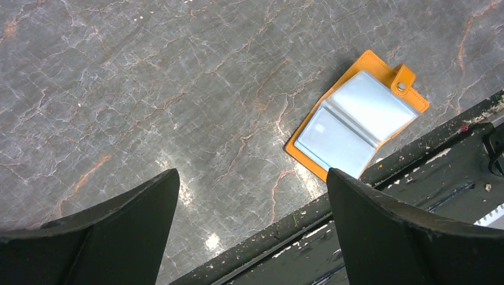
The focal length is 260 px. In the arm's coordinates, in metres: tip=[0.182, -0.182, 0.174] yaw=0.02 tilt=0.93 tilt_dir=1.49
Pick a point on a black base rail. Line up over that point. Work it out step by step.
Black base rail: pixel (415, 179)
Spot straight below the gripper: (234, 164)
Offset right in the picture ≈ 0.247 m
Offset up in the picture ≈ -0.021 m
Picture right, in the arm's axes = (cos(yaw), sin(yaw)) = (cos(0.02), sin(0.02)) = (1.000, 0.020)
Picture up, in the arm's axes = (-sin(yaw), cos(yaw)) = (-0.020, 1.000)
Move = offset right × picture right + offset up × picture up = 0.247 × (1.000, 0.020) + (-0.021) × (-0.020, 1.000) = (0.247, -0.016) m
Goal = tip + move = (0.182, -0.182) + (0.247, -0.016) = (0.429, -0.198) m
Length of the move = √(0.247² + (-0.016)²) = 0.248 m
Lined up before moving (within 0.02 m)? 0.248 ≥ 0.02, so no
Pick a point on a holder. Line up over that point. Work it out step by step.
Holder: pixel (342, 124)
Spot straight below the gripper: (234, 164)
Offset right in the picture ≈ 0.132 m
Offset up in the picture ≈ 0.049 m
Picture right, in the arm's axes = (cos(yaw), sin(yaw)) = (cos(0.02), sin(0.02)) = (1.000, 0.020)
Picture up, in the arm's axes = (-sin(yaw), cos(yaw)) = (-0.020, 1.000)
Move = offset right × picture right + offset up × picture up = 0.132 × (1.000, 0.020) + 0.049 × (-0.020, 1.000) = (0.131, 0.052) m
Goal = tip + move = (0.182, -0.182) + (0.131, 0.052) = (0.313, -0.130) m
Length of the move = √(0.131² + 0.052²) = 0.141 m
Lined up before moving (within 0.02 m)? 0.141 ≥ 0.02, so no
